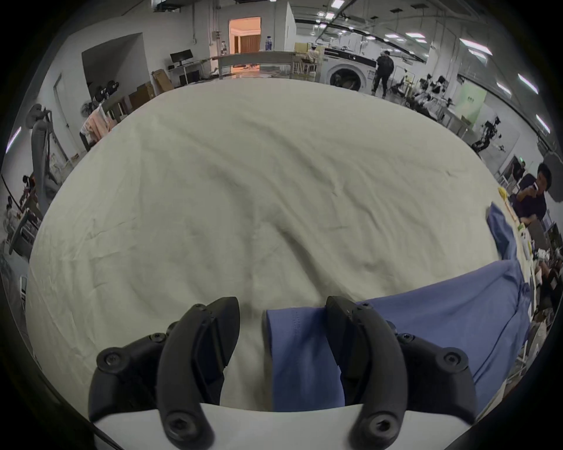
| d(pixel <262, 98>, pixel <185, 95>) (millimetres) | 337 |
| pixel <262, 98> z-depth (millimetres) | 328 |
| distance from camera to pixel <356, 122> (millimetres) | 285 |
